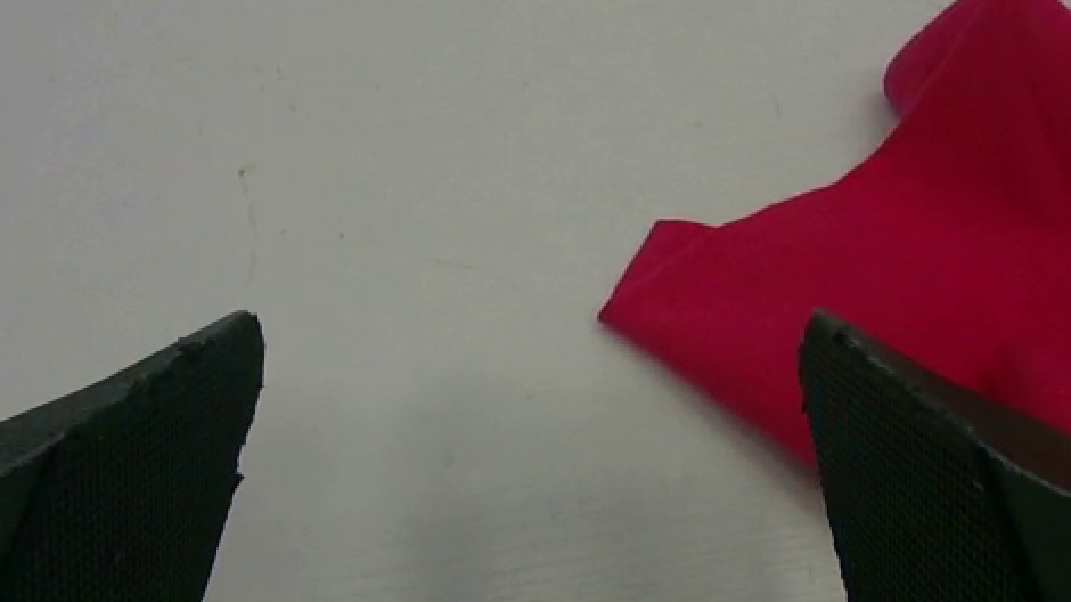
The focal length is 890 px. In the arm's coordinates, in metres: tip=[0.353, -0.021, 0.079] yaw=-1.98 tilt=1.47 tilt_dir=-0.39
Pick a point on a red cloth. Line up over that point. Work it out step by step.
Red cloth: pixel (1060, 233)
Going straight down, the gripper lands at: (573, 509)
Error right in the picture ~ 0.119 m
Error up in the picture ~ 0.055 m
Picture right, in the arm's axes = (cos(yaw), sin(yaw)) = (cos(-1.98), sin(-1.98)) = (-0.398, -0.917)
Picture up, in the arm's axes = (-sin(yaw), cos(yaw)) = (0.917, -0.398)
Move = error right * picture right + error up * picture up = 0.119 * (-0.398, -0.917) + 0.055 * (0.917, -0.398) = (0.003, -0.131) m
New position = tip + move = (0.353, -0.021) + (0.003, -0.131) = (0.356, -0.152) m
Length of the move = sqrt(0.003**2 + (-0.131)**2) = 0.131 m
Lined up already (within 0.02 m)? 0.131 >= 0.02, so no
